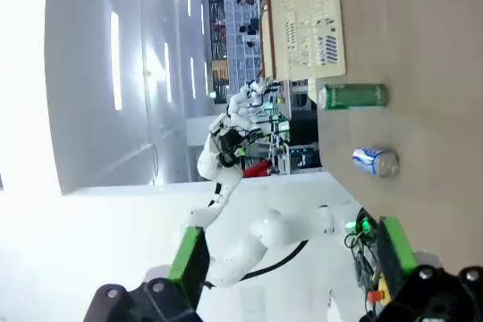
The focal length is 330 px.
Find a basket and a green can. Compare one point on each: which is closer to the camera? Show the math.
Basket: pixel (301, 29), depth: about 80.0 cm
Green can: pixel (335, 97), depth: about 61.2 cm
Compare the depths: 61.2 < 80.0
Closer: green can
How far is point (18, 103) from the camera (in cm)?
187.3
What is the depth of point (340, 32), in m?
0.803
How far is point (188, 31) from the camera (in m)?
5.406
